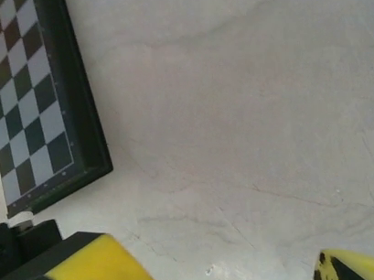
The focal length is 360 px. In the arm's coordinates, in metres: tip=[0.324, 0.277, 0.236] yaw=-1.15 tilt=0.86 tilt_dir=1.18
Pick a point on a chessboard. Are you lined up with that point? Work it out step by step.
Chessboard: at (32, 88)
Spot straight below the gripper: (339, 208)
Error right in the image ≈ -0.337 m
Error up in the image ≈ 0.142 m
Image right, in the arm's axes = (cos(yaw), sin(yaw)) = (cos(-1.15), sin(-1.15)) = (0.408, -0.913)
Image up, in the arm's axes = (-sin(yaw), cos(yaw)) = (0.913, 0.408)
Move = error right × image right + error up × image up = -0.337 × (0.408, -0.913) + 0.142 × (0.913, 0.408) = (-0.008, 0.366) m
Goal = tip + move = (0.324, 0.277) + (-0.008, 0.366) = (0.316, 0.643) m
Distance to move = √((-0.008)² + 0.366²) = 0.366 m
Lined up (within 0.02 m)? 0.366 ≥ 0.02, so no
